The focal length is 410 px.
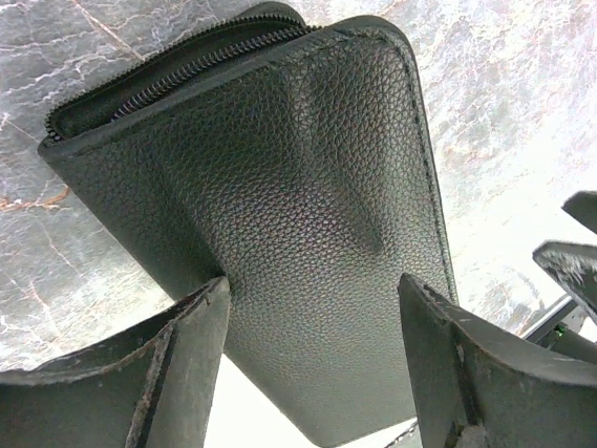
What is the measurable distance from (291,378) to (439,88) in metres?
0.169

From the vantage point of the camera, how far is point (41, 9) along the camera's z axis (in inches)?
4.68

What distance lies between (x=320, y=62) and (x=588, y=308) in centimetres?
16.2

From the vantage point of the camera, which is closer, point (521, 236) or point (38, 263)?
point (38, 263)

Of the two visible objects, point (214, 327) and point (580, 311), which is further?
point (580, 311)

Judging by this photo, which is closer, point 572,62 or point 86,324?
point 86,324

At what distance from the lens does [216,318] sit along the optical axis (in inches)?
5.14

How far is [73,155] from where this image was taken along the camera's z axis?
0.116m

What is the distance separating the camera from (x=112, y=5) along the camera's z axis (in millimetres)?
128

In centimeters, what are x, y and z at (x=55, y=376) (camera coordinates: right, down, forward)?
(-3.7, 2.3, 6.3)

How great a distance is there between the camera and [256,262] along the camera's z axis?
0.147 metres

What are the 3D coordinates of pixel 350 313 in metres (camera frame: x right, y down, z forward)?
(0.022, 0.038, 0.172)

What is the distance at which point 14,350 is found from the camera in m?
0.148

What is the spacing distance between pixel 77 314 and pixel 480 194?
9.99 inches

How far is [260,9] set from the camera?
0.497 feet

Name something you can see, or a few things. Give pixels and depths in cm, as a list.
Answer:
- case (291,178): 13.1 cm

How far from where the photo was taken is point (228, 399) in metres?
0.217

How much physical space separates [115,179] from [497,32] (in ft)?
0.733
